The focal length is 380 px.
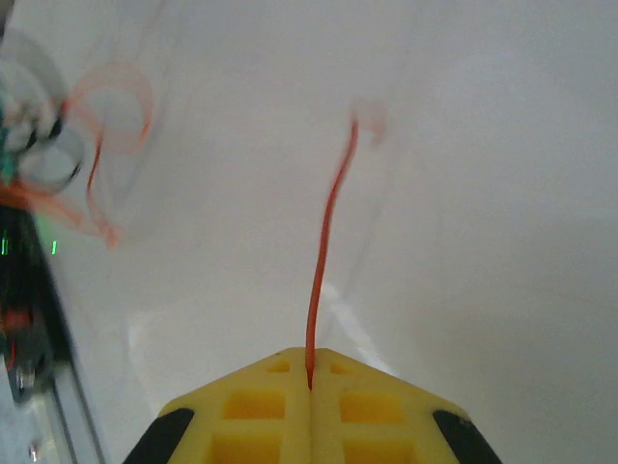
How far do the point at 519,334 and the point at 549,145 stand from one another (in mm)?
54

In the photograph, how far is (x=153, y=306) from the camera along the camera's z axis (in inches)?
7.86

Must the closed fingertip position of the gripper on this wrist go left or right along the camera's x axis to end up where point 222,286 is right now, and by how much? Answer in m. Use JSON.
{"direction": "left", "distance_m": 0.040}

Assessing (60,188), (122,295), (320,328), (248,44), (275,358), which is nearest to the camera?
(275,358)

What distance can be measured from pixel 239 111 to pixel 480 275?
0.123m

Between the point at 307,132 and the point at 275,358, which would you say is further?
the point at 307,132

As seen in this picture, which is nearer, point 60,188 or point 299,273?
point 299,273

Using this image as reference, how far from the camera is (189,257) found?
0.608 ft

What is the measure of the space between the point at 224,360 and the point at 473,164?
128 mm

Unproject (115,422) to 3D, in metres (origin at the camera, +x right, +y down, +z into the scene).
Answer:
(-0.108, 0.108, 0.212)

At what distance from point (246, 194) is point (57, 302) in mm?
180

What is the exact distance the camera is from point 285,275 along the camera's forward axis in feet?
0.501

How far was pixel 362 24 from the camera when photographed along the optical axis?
0.140m

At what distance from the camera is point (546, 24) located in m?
0.107

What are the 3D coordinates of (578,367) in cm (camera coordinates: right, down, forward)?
(7.1, 3.5, 9.8)

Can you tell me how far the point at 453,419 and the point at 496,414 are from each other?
59 millimetres

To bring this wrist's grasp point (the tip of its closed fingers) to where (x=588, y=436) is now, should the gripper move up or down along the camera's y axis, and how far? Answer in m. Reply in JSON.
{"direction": "down", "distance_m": 0.019}

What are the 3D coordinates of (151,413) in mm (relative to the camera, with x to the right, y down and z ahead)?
(-81, 94, 195)

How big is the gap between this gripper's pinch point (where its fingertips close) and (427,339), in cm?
4.5

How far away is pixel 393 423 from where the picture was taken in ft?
0.200

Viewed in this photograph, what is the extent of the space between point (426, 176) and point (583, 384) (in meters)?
0.071

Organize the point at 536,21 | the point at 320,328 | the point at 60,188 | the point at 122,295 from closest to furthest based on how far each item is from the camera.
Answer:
the point at 536,21 → the point at 320,328 → the point at 122,295 → the point at 60,188

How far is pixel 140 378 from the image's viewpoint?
7.94 inches

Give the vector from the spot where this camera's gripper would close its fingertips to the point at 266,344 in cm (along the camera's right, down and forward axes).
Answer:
(-1.8, 1.3, 6.2)

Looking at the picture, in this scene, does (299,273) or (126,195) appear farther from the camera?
(126,195)

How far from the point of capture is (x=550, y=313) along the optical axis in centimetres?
10.2

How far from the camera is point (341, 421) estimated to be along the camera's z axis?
0.061 meters
